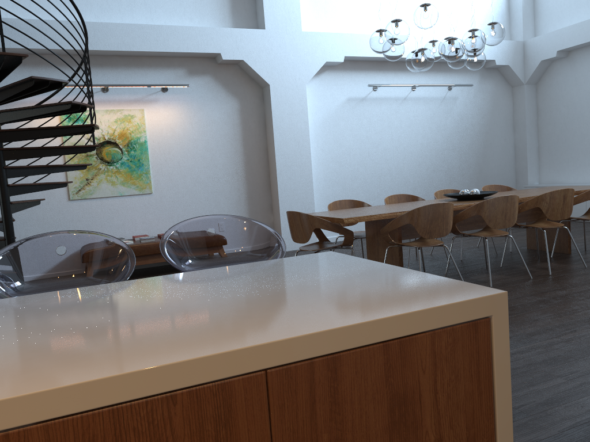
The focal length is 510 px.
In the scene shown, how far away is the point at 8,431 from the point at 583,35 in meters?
9.97

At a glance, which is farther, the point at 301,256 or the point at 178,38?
the point at 178,38

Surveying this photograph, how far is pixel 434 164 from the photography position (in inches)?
368

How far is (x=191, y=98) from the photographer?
750 centimetres

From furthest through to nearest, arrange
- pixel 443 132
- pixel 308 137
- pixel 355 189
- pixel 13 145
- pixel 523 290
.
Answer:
pixel 443 132 → pixel 355 189 → pixel 308 137 → pixel 13 145 → pixel 523 290

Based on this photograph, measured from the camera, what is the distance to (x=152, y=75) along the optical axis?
23.9ft

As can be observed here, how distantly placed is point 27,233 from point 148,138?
204cm

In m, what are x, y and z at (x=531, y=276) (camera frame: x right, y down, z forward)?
(2.28, 0.54, 4.92)

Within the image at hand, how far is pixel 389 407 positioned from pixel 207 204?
6794 millimetres

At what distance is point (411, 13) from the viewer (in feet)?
29.4

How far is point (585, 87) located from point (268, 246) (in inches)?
346

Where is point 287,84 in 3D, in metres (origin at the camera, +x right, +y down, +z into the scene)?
(-0.11, -2.08, 7.78)

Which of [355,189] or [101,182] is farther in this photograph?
[355,189]

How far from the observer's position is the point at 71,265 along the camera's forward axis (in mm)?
2082

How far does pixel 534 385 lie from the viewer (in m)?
2.63

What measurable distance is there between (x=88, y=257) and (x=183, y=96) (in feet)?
18.9

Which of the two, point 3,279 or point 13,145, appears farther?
point 13,145

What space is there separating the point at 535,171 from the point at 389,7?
13.9ft

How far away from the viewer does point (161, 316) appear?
1.22 meters

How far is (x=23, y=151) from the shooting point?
17.6ft

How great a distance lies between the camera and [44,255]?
2.04 m

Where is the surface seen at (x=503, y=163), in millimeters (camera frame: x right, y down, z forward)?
(4090, -1123, 10005)

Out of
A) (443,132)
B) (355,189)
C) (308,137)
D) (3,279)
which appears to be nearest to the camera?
(3,279)
